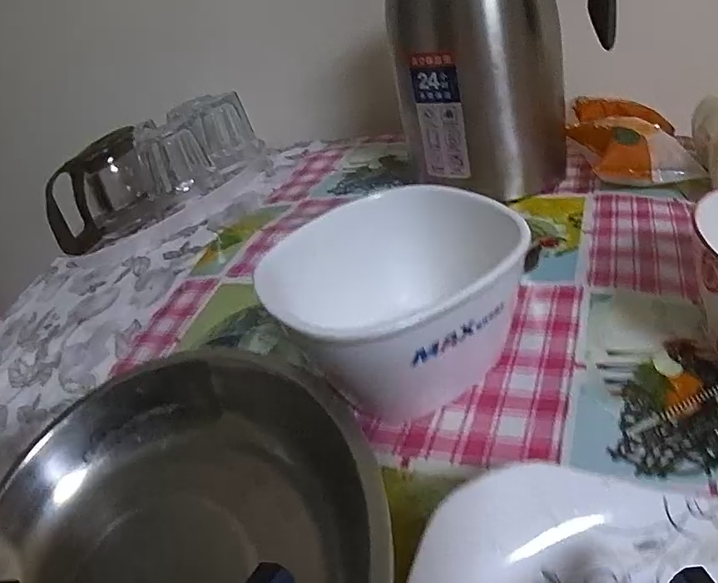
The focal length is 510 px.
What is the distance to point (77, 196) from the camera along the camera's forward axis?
1.711 ft

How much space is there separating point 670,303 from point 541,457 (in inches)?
4.81

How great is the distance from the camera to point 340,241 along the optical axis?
0.261 metres

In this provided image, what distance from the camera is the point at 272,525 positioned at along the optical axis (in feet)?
0.617

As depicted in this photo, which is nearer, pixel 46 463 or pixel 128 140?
pixel 46 463

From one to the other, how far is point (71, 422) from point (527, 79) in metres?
0.349

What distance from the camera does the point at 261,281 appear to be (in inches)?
8.64

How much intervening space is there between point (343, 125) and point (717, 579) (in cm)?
58.7

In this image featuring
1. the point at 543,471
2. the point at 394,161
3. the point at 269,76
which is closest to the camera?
the point at 543,471

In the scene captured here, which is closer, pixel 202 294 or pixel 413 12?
pixel 413 12

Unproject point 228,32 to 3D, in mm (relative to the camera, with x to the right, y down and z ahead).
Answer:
(-181, -340, 587)

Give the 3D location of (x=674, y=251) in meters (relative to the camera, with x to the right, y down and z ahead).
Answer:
(0.185, -0.034, 0.267)

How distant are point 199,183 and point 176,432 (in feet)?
1.130

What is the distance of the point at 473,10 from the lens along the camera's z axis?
0.301m

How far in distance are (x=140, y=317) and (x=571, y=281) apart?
30.4 centimetres

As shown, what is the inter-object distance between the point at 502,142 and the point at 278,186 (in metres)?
0.242

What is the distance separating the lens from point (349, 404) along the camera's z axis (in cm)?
22.9

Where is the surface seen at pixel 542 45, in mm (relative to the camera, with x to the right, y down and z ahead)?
(114, -182, 318)

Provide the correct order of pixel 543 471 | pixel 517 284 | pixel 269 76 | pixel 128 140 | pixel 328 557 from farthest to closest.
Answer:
pixel 269 76 > pixel 128 140 > pixel 517 284 > pixel 328 557 > pixel 543 471

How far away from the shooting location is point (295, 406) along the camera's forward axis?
0.664 ft

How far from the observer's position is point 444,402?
213mm

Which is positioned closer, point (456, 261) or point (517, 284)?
point (517, 284)

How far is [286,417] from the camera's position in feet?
0.679
